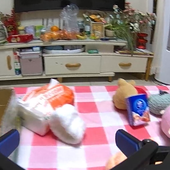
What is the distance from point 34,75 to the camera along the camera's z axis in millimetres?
1339

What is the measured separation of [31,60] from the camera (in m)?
1.267

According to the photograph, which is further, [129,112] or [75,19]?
[75,19]

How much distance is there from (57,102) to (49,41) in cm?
104.6

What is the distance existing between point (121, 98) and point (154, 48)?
4.280ft

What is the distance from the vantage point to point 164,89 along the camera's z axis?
51.4 centimetres

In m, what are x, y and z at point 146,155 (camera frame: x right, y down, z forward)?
(0.036, 0.039, 0.074)

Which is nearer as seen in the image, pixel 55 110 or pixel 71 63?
pixel 55 110

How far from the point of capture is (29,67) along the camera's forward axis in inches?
51.01

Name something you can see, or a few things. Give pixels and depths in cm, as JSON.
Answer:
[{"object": "white plush", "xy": [69, 125], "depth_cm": 26.6}]

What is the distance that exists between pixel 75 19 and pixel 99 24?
10.10 inches

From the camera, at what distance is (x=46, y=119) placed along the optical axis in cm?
28.0

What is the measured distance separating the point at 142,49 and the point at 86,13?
27.27 inches

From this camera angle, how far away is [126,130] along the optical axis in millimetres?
320

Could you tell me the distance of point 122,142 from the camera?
116 millimetres

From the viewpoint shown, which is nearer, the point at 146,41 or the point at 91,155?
the point at 91,155

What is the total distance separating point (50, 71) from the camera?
1.347m

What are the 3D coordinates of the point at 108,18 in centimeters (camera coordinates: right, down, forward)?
(26.0, -70.7, 149.9)
